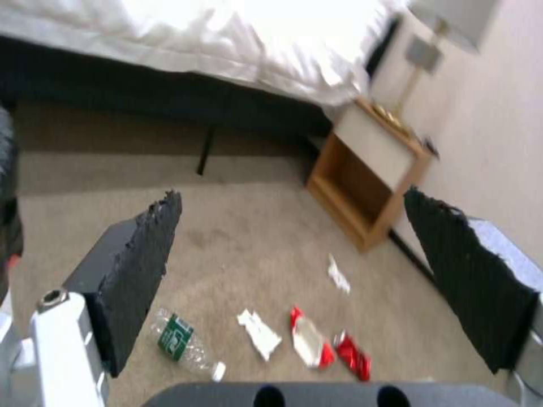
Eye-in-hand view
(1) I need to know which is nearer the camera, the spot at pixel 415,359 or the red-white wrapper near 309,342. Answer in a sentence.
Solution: The red-white wrapper near 309,342 is nearer the lens.
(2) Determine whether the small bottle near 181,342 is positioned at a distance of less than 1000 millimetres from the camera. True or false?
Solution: True.
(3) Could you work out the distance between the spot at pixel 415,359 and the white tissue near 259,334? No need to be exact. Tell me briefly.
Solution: Somewhere around 635 millimetres.
